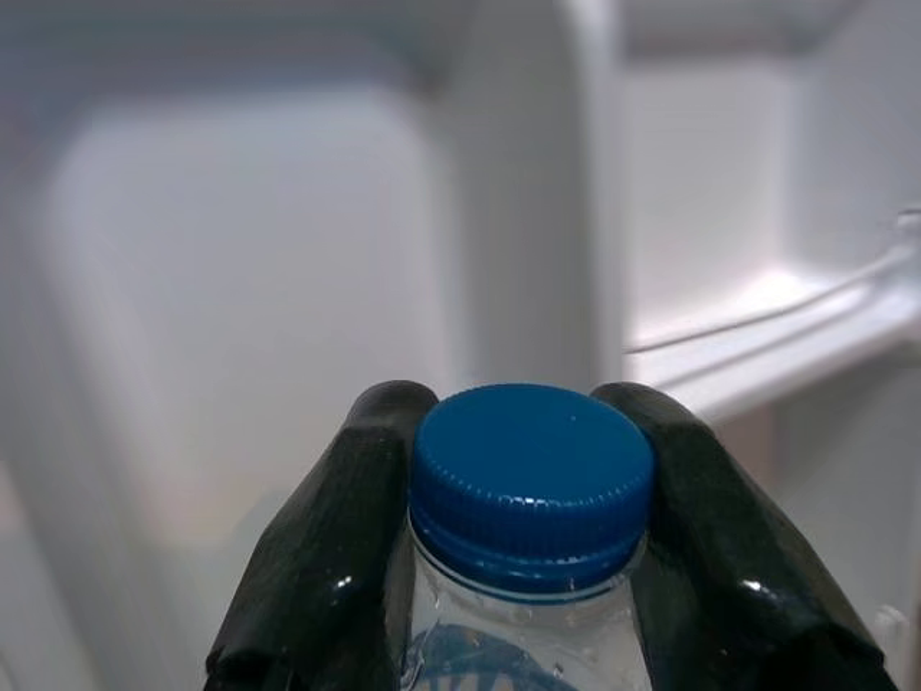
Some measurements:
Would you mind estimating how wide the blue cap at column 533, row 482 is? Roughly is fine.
approximately 3 centimetres
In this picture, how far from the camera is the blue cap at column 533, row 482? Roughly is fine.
approximately 6 centimetres
